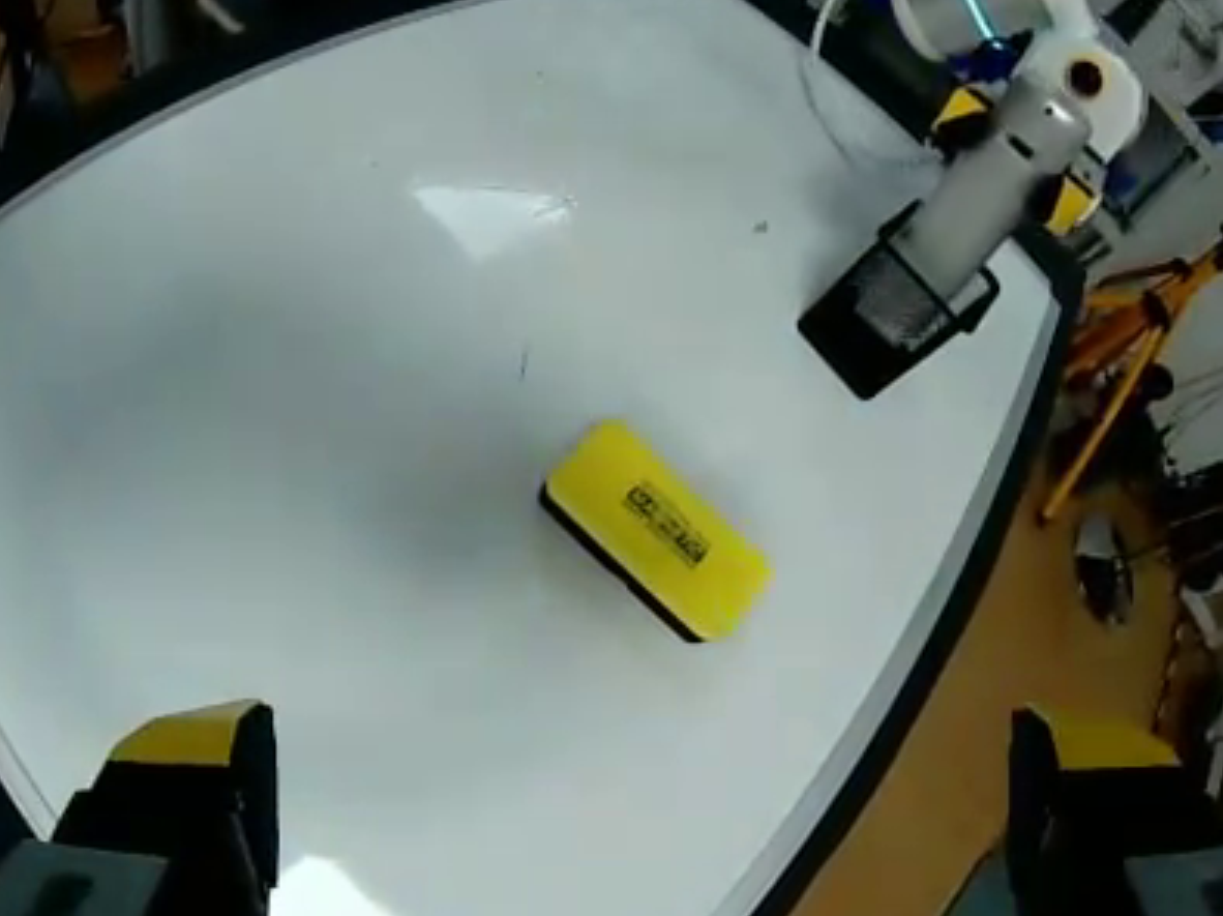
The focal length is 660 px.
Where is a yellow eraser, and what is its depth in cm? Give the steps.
Pixel: (616, 498)
Edge pixels: (572, 454), (744, 616)
Apparent span = √((744 − 572)² + (616 − 454)²) = 236 px
True span ≈ 10.9 cm
Distance = focal length × true span ÷ apparent span = 660 × 10.9 ÷ 236 = 30.5 cm
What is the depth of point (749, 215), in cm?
45.4
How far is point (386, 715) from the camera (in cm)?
24.2
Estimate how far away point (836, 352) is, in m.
0.41
